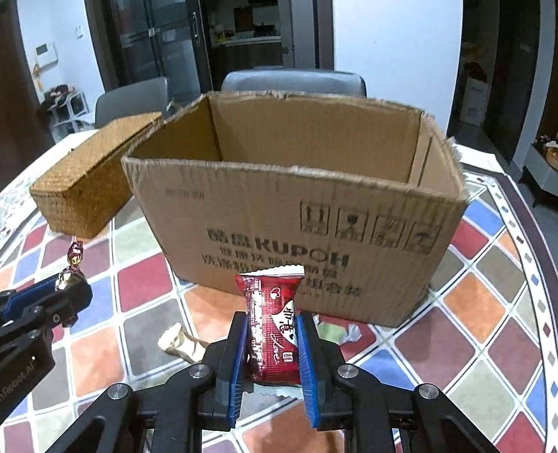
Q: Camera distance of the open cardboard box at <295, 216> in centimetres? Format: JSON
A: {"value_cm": 15.8}
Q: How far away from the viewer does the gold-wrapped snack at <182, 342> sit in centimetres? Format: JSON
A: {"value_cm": 21.2}
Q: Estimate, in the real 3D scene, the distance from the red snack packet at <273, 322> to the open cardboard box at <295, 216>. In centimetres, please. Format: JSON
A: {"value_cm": 7.1}
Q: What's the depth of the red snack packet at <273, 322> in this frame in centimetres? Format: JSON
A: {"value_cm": 10.3}
